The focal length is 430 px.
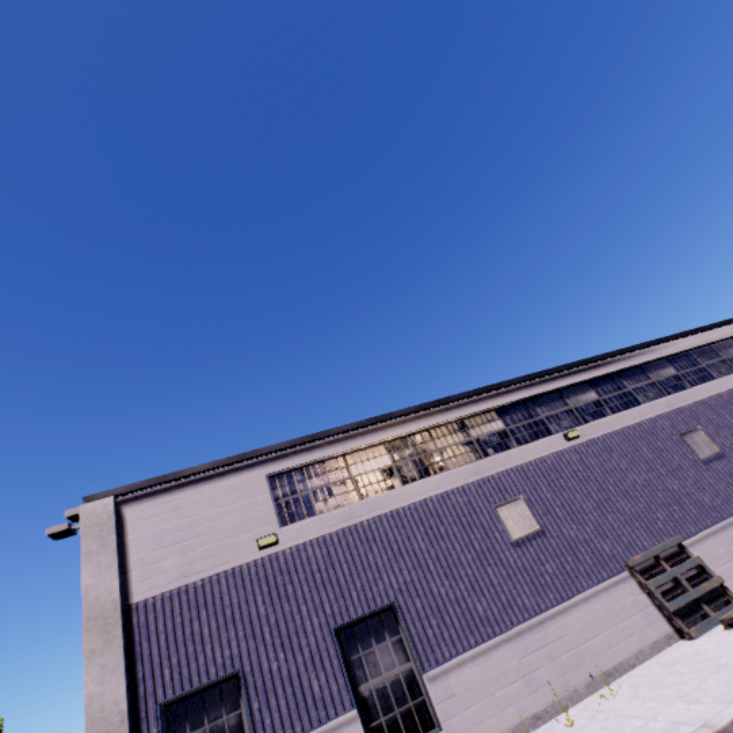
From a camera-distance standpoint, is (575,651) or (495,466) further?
(495,466)

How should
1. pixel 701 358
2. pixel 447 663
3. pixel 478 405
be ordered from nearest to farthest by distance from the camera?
pixel 447 663 < pixel 478 405 < pixel 701 358

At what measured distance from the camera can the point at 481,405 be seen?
13.6 m

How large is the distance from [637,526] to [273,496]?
9986mm

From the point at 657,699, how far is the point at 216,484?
10.0 meters

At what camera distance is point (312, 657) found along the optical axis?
29.5 feet

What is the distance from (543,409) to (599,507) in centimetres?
338

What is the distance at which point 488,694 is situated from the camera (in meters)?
8.91

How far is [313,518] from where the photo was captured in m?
10.8

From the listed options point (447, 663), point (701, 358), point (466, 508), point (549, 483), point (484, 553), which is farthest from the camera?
point (701, 358)

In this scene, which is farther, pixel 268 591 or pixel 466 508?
pixel 466 508

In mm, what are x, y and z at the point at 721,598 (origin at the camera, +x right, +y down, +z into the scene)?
(8780, 5770, 10264)

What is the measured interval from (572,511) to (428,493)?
13.3ft

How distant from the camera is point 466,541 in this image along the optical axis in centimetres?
1088

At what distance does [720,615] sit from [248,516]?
11462 mm

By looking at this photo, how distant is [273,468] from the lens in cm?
1154

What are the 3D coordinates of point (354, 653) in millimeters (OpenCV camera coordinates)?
(-253, 6286, 9241)

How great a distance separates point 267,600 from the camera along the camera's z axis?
377 inches

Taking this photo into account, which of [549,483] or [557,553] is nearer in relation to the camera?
[557,553]

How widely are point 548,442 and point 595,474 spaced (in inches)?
62.3

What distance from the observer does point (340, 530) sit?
10.7 metres

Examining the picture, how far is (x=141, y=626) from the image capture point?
29.7ft

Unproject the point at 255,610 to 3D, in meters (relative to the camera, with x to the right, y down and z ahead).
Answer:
(-2.43, 5.40, 9.44)
